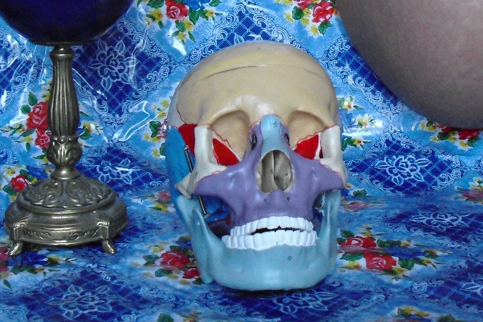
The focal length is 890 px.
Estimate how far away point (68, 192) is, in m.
0.668
